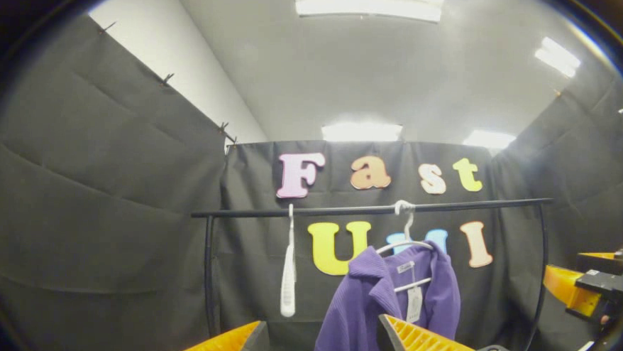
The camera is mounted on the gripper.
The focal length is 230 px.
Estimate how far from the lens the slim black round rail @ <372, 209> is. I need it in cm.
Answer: It's 46.2 centimetres away.
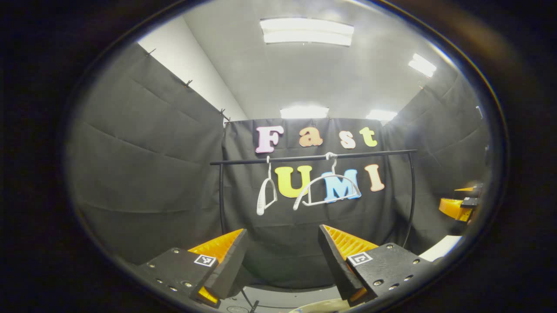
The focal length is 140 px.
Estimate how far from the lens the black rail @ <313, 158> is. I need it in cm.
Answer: It's 52.5 centimetres away.
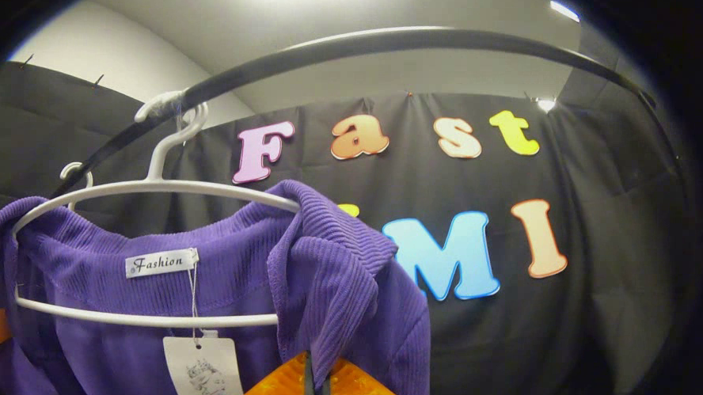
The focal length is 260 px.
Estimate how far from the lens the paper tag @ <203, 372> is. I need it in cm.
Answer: It's 10.0 centimetres away.
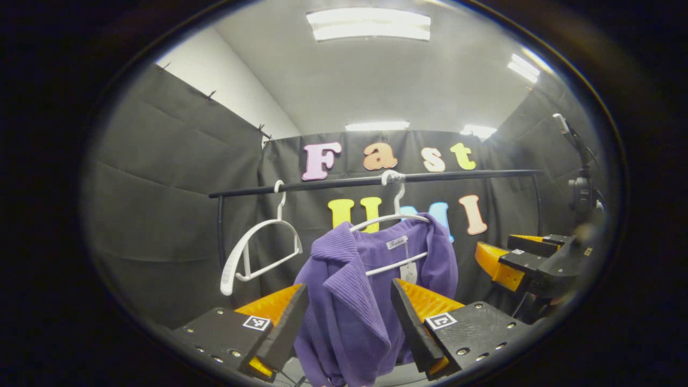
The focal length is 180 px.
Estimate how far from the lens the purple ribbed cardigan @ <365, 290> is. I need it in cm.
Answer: It's 16.8 centimetres away.
